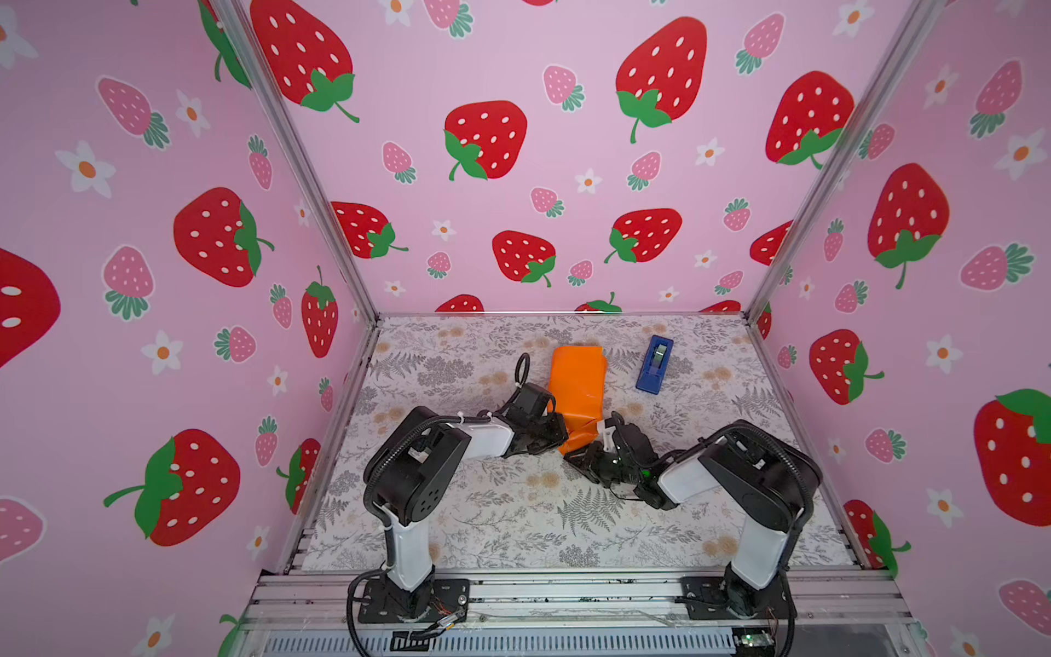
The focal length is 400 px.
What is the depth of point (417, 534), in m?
0.58
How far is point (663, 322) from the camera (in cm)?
123.3
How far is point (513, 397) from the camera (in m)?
0.81
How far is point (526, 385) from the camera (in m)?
0.79
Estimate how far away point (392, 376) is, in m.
1.10
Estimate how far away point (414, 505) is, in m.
0.49
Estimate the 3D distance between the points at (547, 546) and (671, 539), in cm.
25.7
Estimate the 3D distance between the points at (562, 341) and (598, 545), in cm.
56.1
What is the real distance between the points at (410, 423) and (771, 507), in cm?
47.1
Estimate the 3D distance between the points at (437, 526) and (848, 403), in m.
0.94
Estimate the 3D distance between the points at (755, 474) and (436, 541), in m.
0.63
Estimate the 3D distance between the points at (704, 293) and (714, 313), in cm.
9.7
